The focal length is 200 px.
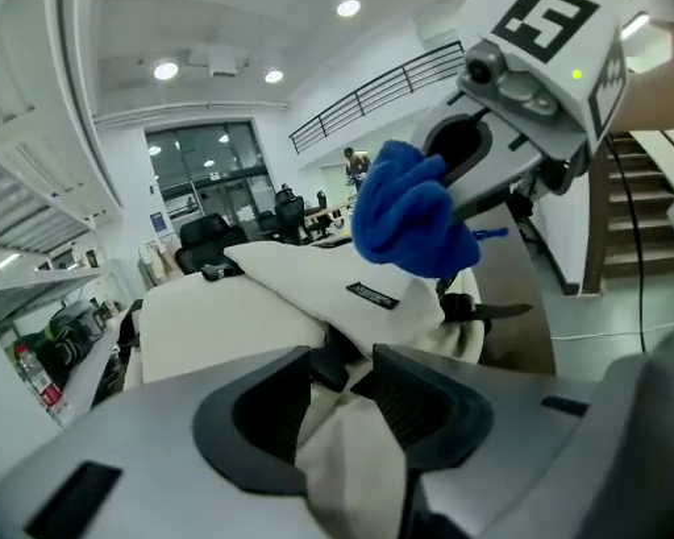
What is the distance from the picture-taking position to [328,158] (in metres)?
6.18

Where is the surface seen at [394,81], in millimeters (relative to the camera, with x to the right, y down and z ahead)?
(1415, -4609, 3535)

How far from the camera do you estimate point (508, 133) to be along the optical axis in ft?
0.28

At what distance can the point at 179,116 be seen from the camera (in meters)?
3.53

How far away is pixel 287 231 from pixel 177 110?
17.122 feet

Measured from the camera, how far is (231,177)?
5048mm

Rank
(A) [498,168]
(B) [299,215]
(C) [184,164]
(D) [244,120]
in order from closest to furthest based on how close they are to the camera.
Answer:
(A) [498,168], (B) [299,215], (C) [184,164], (D) [244,120]

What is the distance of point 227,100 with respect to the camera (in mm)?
4200

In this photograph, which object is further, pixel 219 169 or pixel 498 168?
pixel 219 169

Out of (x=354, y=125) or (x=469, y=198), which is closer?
(x=469, y=198)

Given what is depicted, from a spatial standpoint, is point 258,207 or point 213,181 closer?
point 213,181

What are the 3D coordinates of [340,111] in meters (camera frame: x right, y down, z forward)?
(0.083, -4.585, 4.738)

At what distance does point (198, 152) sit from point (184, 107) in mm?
1303

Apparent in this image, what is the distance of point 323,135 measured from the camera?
5.43m

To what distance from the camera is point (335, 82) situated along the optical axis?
432.8cm

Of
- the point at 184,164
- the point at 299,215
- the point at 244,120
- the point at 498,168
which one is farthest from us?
the point at 244,120

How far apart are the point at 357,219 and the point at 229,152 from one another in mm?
6759

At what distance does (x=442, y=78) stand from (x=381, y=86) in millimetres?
1585

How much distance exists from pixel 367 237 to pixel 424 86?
5.58 metres

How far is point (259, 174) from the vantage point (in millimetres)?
5676

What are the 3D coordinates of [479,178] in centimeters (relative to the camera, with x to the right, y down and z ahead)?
(9.3, -5.7, 10.4)

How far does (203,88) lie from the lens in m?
3.42

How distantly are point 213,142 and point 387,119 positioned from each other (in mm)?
4960
